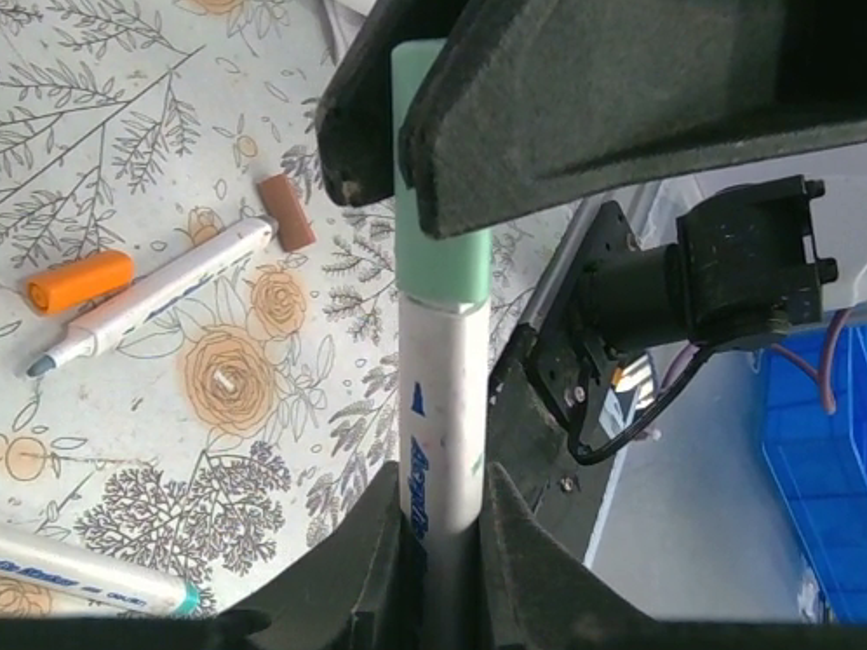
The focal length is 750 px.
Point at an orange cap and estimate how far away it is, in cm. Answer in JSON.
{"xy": [80, 277], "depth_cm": 22.9}
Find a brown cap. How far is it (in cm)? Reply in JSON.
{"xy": [282, 213], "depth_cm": 30.6}
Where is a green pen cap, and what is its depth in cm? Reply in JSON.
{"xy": [444, 267], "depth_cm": 9.4}
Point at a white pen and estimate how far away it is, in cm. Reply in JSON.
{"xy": [446, 422], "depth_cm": 10.3}
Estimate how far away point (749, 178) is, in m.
0.730
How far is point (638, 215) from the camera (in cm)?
60.8
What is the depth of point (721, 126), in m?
0.100
